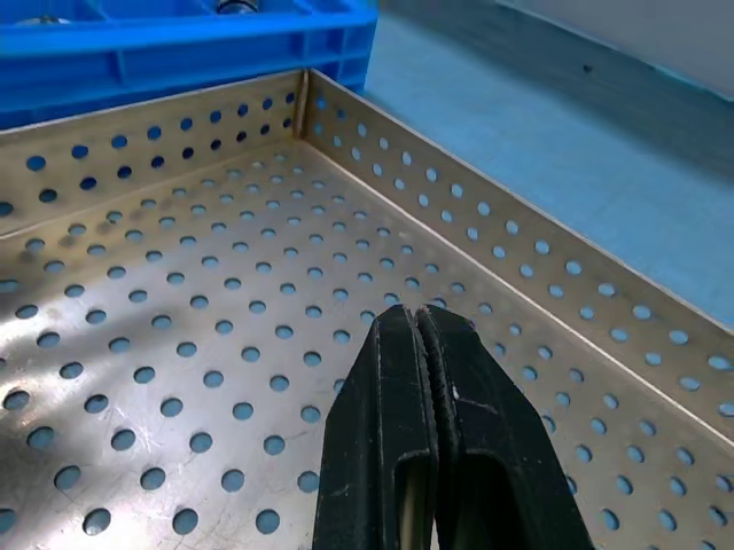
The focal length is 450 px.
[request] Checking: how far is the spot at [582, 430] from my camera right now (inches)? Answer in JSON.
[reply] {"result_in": 6.6}
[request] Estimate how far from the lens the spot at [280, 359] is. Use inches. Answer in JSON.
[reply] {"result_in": 6.4}
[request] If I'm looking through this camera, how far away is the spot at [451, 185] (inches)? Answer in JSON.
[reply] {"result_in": 8.4}
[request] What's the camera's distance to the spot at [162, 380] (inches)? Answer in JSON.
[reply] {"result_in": 5.9}
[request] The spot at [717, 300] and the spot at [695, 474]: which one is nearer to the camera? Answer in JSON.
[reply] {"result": "spot at [695, 474]"}
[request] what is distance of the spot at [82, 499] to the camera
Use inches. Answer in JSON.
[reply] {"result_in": 4.8}
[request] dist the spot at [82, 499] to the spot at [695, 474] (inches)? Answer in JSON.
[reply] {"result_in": 8.0}
